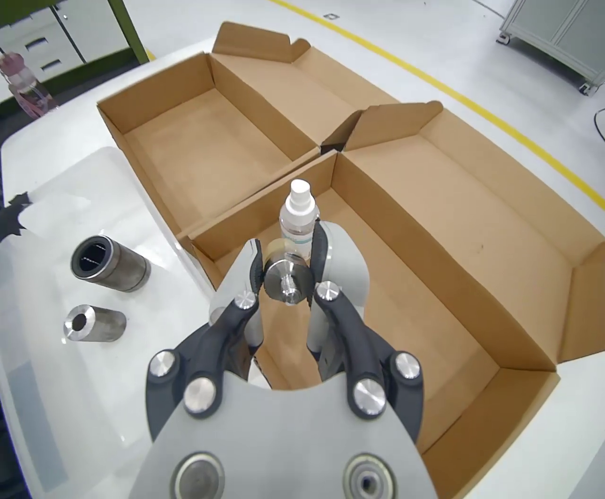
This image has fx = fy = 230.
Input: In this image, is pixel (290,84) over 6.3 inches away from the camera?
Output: Yes
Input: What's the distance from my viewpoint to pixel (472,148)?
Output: 13.5 inches
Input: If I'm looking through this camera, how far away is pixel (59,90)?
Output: 30.3 inches
